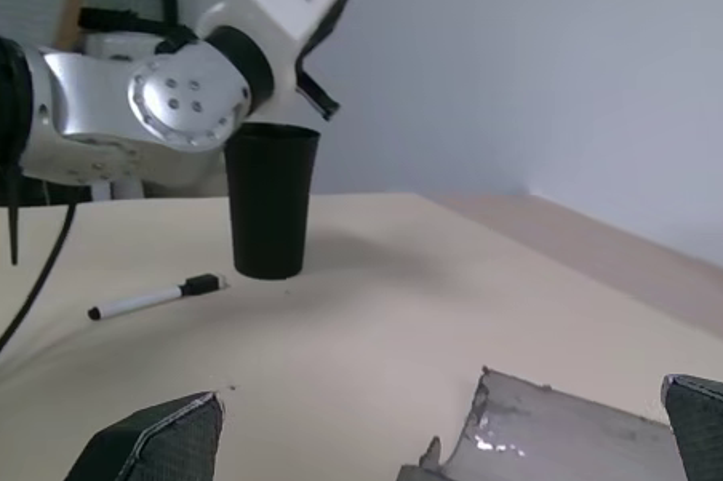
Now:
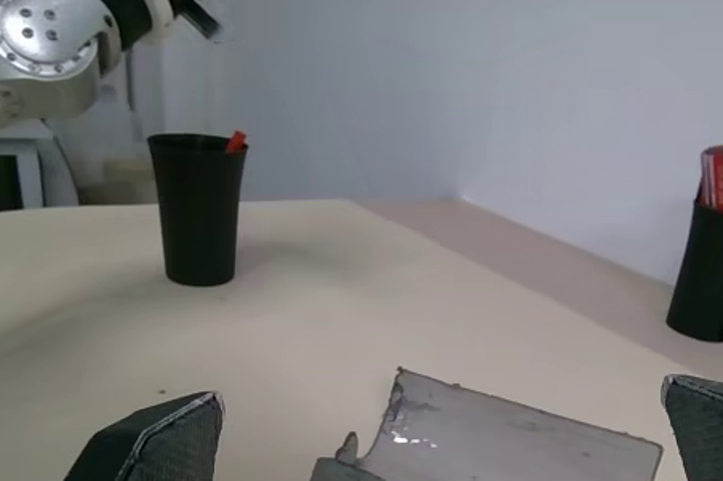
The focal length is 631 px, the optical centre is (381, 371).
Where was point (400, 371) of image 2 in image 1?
[485, 371]
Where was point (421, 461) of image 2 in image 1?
[509, 469]
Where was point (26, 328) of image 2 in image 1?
[98, 321]
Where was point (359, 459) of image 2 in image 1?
[441, 466]
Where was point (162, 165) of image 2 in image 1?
[233, 156]
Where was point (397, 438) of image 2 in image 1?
[481, 444]
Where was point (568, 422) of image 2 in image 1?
hidden
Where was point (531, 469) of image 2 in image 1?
out of view
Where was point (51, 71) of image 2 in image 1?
moved
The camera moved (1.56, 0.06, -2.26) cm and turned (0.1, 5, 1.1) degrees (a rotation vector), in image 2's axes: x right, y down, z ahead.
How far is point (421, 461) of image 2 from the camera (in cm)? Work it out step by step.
Same point in image 1: (509, 469)
Lens distortion: small
Corrected for the turn = (509, 469) rotated by (-0.1, -5, -1.1) degrees = (454, 467)
Shift in x = 454 − 421 = 33 px
Pixels from centre = 454 − 381 = 73 px
Depth = (focal length × move right − pixels from centre × move ahead) ÷ shift = (631 × 1.56 − 73 × (-2.26)) ÷ 33 = (984.36 − (-164.98)) ÷ 33 = 1149.34 ÷ 33 = 34.8 cm
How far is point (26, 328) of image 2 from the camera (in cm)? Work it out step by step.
Same point in image 1: (98, 321)
Lens distortion: small
Corrected for the turn = (98, 321) rotated by (-0.1, -5, -1.1) degrees = (28, 326)
Shift in x = 28 − 26 = 2 px, too small to triangulate
Depth ≈ 42.9 cm
